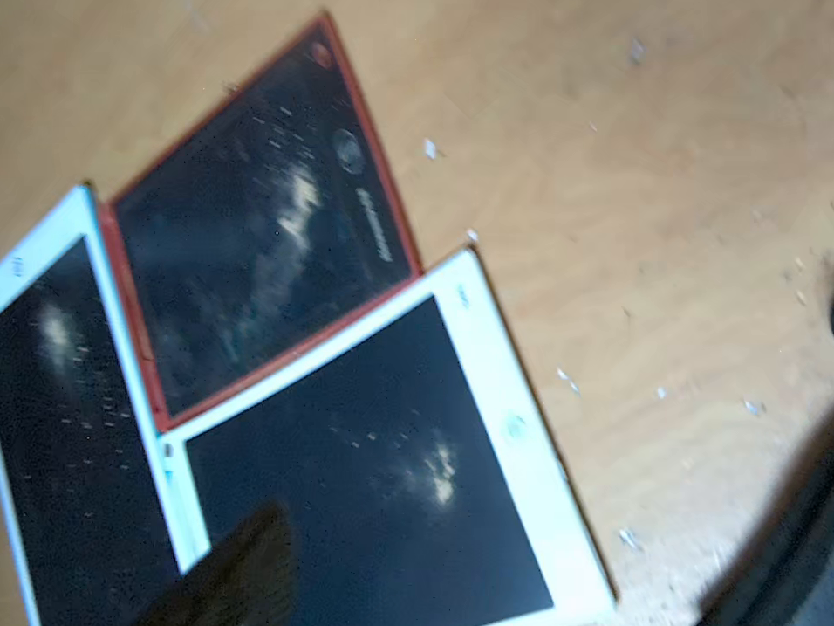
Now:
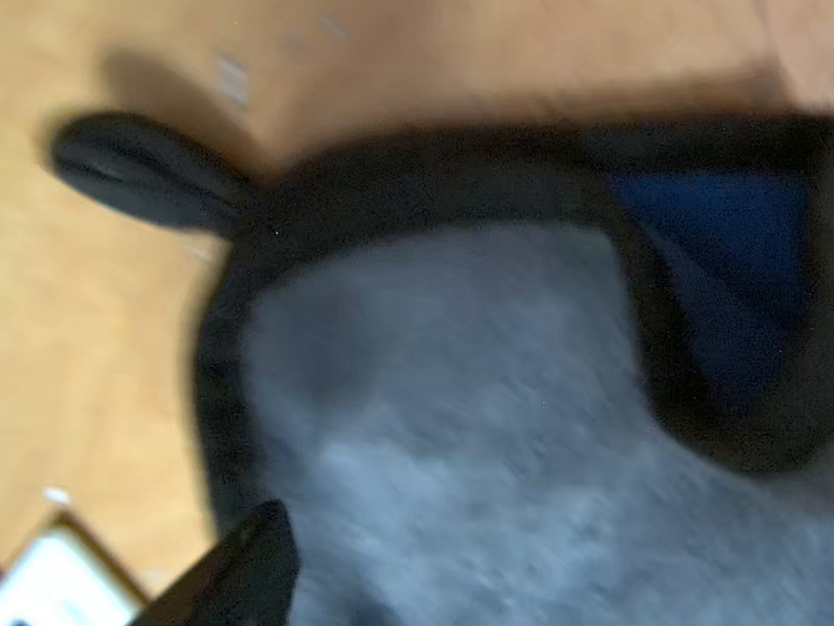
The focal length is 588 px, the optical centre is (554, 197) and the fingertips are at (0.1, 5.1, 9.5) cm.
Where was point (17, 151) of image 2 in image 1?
[522, 62]
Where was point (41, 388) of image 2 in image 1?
[486, 178]
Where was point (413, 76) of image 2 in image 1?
[724, 63]
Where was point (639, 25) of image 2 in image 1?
out of view
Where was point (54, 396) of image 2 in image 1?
[491, 183]
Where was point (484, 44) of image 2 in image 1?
[761, 54]
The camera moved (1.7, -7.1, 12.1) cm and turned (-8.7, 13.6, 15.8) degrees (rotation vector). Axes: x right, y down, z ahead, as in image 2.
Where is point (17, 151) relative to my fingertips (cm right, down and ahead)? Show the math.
In image 1: (522, 62)
Lens distortion: small
Without the rotation = (522, 62) rotated by (8.7, -13.6, -15.8) degrees = (321, -9)
Parallax in x = 321 − 17 = 304 px
Pixels from centre = 321 − 554 = -233 px
Depth = (focal length × move right − pixels from centre × move ahead) ÷ parallax = (588 × 1.7 − (-233) × 12.1) ÷ 304 = (999.6 − (-2819.3)) ÷ 304 = 3818.9 ÷ 304 = 12.6 cm
Right of the camera = (x − centre x) × depth ÷ focal length = (17 − 554) × 12.6 ÷ 588 = -11.5 cm
Down from the camera = (y − centre y) × depth ÷ focal length = (151 − 197) × 12.6 ÷ 588 = -1.0 cm
From the fingertips = (right, down, depth) − fingertips = (-11.5, -1.0, 12.6) − (0.1, 5.1, 9.5) = (-11.6, -6.1, 3.1) cm
Is that point where the fingertips would close? no
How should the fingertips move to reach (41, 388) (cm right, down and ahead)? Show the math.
In image 1: (486, 178)
Lens distortion: small
Without the rotation = (486, 178) rotated by (8.7, -13.6, -15.8) degrees = (321, 125)
Parallax in x = 321 − 41 = 280 px
Pixels from centre = 321 − 554 = -233 px
Depth = (focal length × move right − pixels from centre × move ahead) ÷ parallax = (588 × 1.7 − (-233) × 12.1) ÷ 280 = (999.6 − (-2819.3)) ÷ 280 = 3818.9 ÷ 280 = 13.6 cm
Right of the camera ≈ -11.9 cm
Down from the camera ≈ 4.1 cm
From the fingertips = (right, down, depth) − fingertips = (-11.9, 4.1, 13.6) − (0.1, 5.1, 9.5) = (-12.0, -1.0, 4.1) cm
Is that point where the fingertips would close? no
